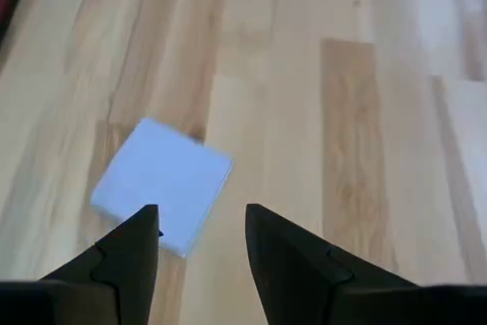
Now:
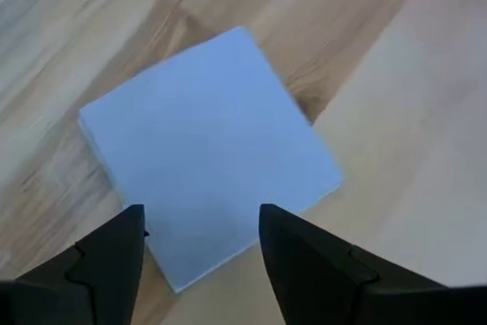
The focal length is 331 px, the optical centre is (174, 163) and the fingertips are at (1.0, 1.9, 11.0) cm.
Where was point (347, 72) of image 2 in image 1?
[207, 108]
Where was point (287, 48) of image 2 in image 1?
[172, 111]
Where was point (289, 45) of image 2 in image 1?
[172, 112]
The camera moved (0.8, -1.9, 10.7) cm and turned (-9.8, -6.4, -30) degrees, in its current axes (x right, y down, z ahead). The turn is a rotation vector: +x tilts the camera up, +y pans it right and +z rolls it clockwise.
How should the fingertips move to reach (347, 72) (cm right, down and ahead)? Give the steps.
Match in image 1: (207, 108)
Lens distortion: small
With the camera's turn undone = (207, 108) rotated by (9.8, 6.4, 30) degrees = (285, 84)
Shift in x = 285 - 347 = -62 px
Pixels from centre = 285 - 174 = 111 px
Depth = (focal length × move right - pixels from centre × move ahead) / shift = (331 × 0.8 - 111 × 10.7) / (-62) = (264.8 - 1187.7) / (-62) = -922.9 / (-62) = 14.9 cm
Right of the camera = (x - centre x) × depth / focal length = (347 - 174) × 14.9 / 331 = 7.8 cm
Down from the camera = (y - centre y) × depth / focal length = (72 - 163) × 14.9 / 331 = -4.1 cm
Offset = (right, down, depth) - fingertips = (7.8, -4.1, 14.9) - (1.0, 1.9, 11.0) = (6.8, -6.0, 3.9) cm
Would closing now pinch that exact spot? no
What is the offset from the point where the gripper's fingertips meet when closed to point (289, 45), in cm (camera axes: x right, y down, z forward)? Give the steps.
Match in image 1: (172, 112)
Lens distortion: small
With the camera's turn undone = (172, 112) rotated by (9.8, 6.4, 30) degrees = (250, 70)
Shift in x = 250 - 289 = -39 px
Pixels from centre = 250 - 174 = 76 px
Depth = (focal length × move right - pixels from centre × move ahead) / shift = (331 × 0.8 - 76 × 10.7) / (-39) = (264.8 - 813.2) / (-39) = -548.4 / (-39) = 14.1 cm
Right of the camera = (x - centre x) × depth / focal length = (289 - 174) × 14.1 / 331 = 4.9 cm
Down from the camera = (y - centre y) × depth / focal length = (45 - 163) × 14.1 / 331 = -5.0 cm
Offset = (right, down, depth) - fingertips = (4.9, -5.0, 14.1) - (1.0, 1.9, 11.0) = (3.9, -6.9, 3.1) cm
Would closing now pinch that exact spot? no
